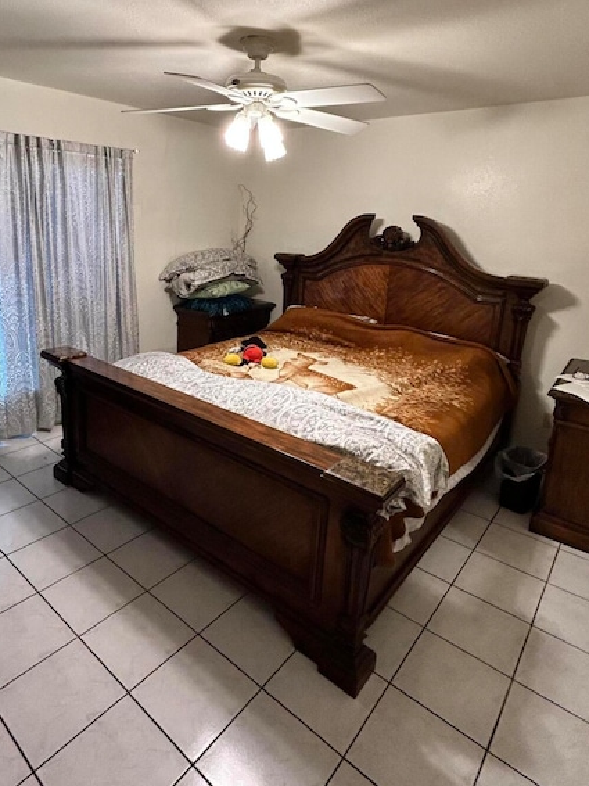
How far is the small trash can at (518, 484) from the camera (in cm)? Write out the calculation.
Opposite edges: (520, 446), (521, 514)
Physical size ≈ 37.4 cm
Apparent size = √((521 - 520)² + (514 - 446)²) = 68 px
Focal length ≈ 470 px
Distance = focal length · physical size / apparent size = 470 · 37.4 / 68 = 258.5 cm
